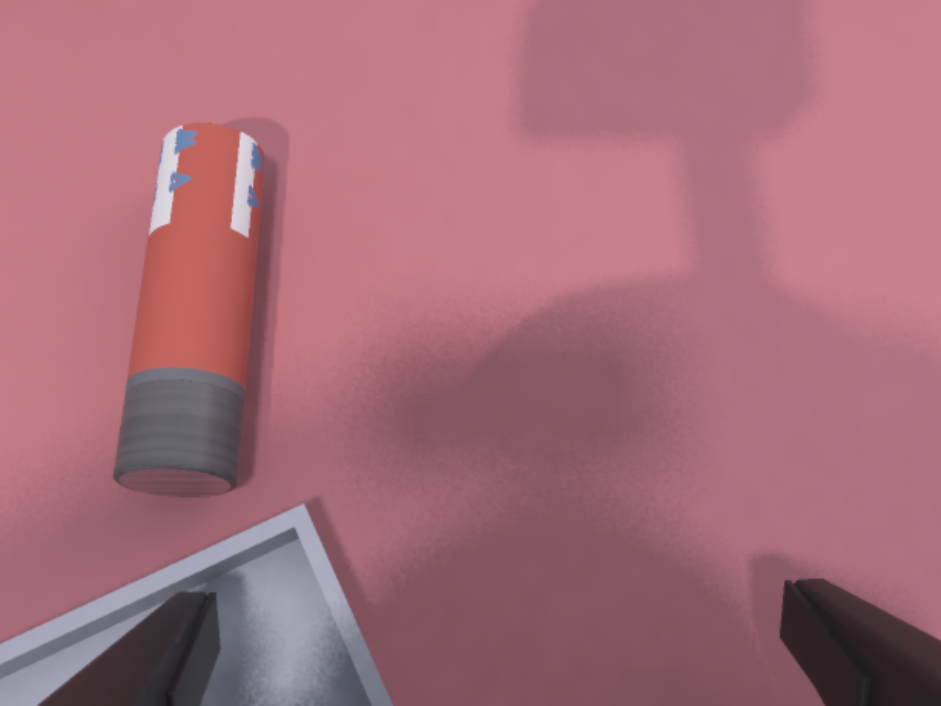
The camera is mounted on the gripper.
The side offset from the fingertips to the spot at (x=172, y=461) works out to 5.3 centimeters left.
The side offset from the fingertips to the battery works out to 5.3 centimeters left.
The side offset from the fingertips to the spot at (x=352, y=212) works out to 2.7 centimeters left.
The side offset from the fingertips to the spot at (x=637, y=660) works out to 2.5 centimeters right.
